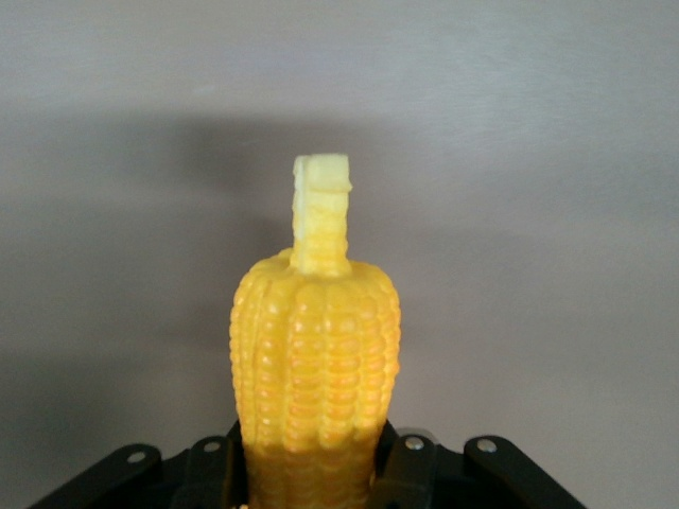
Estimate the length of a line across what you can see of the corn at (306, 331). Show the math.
Real size: about 4.9 cm
Opposite edges: (230, 331), (399, 331)
Size in pixels = 399 - 230 = 169 px
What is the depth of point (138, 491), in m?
0.103
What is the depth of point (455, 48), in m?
0.180
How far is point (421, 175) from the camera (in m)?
0.198
